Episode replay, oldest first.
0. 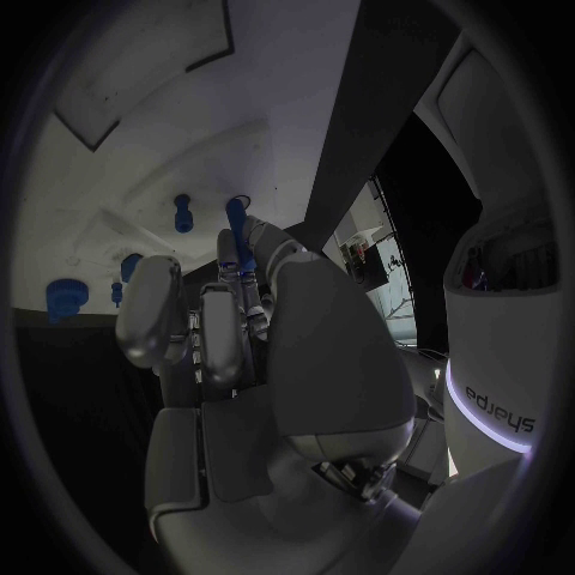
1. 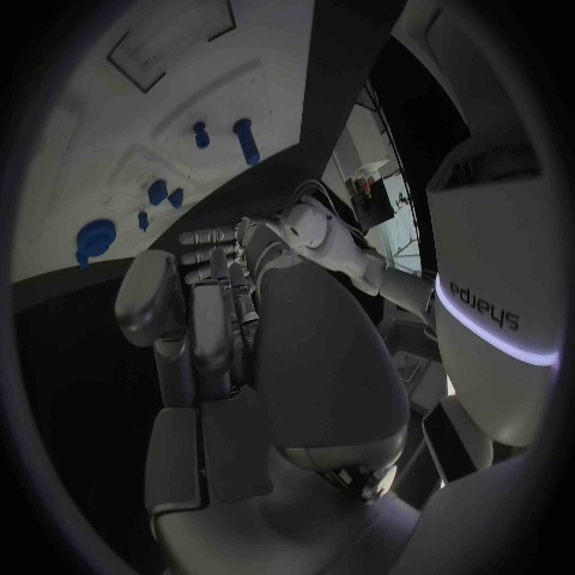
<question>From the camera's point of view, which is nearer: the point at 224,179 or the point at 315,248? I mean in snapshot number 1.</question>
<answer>The point at 224,179.</answer>
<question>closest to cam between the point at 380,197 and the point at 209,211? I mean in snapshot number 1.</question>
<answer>The point at 209,211.</answer>
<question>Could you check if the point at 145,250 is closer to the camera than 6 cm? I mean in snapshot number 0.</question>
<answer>No.</answer>
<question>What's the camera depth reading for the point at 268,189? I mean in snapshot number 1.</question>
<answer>39.1 cm.</answer>
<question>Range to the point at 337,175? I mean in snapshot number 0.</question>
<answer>16.5 cm.</answer>
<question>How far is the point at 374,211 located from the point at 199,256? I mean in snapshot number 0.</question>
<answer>191.8 cm.</answer>
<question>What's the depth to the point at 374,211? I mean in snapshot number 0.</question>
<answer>159.0 cm.</answer>
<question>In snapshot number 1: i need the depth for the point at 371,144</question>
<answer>126.0 cm.</answer>
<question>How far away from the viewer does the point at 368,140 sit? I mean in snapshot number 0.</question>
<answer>12.3 cm.</answer>
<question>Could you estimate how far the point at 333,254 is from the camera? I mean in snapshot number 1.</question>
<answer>38.8 cm.</answer>
